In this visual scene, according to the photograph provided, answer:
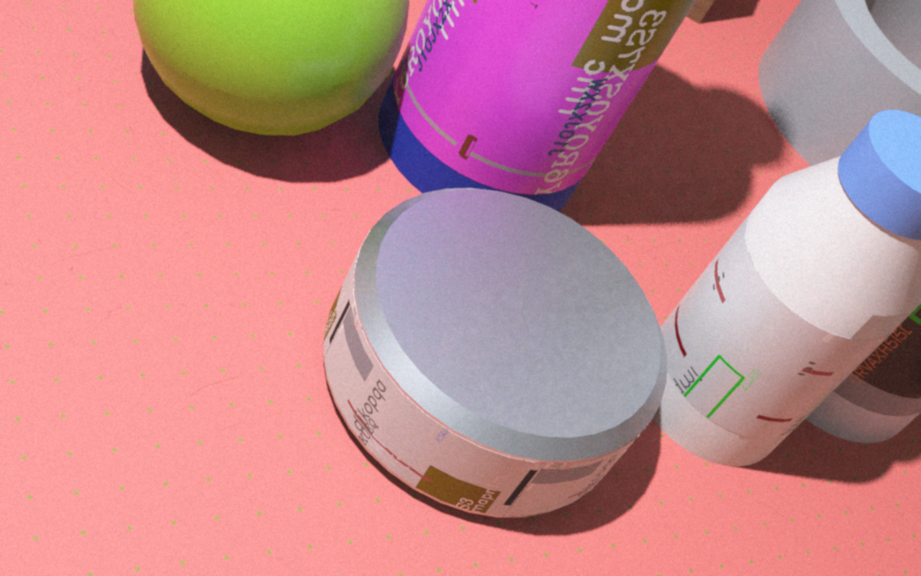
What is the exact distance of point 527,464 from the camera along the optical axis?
306mm

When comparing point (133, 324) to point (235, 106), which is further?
point (235, 106)

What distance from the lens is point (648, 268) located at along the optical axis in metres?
0.409

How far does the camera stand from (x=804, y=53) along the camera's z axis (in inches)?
18.57

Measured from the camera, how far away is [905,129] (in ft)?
1.035

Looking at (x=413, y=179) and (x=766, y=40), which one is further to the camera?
(x=766, y=40)

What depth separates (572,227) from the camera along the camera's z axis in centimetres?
35.4

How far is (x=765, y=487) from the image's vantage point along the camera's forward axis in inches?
14.55

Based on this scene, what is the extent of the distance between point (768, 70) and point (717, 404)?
18.6cm

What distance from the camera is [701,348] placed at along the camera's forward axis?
0.349 m

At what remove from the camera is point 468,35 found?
0.355 meters

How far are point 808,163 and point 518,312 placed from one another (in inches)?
7.63

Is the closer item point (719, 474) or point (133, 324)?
point (133, 324)

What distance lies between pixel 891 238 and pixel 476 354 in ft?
0.334

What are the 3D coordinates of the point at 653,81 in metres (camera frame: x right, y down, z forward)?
(0.069, -0.074, 0.473)

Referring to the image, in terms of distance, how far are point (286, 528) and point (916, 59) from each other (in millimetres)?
348

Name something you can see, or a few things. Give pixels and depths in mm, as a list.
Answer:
- bottle (796, 297): 322 mm

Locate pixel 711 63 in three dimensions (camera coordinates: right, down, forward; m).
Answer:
(0.094, -0.084, 0.495)
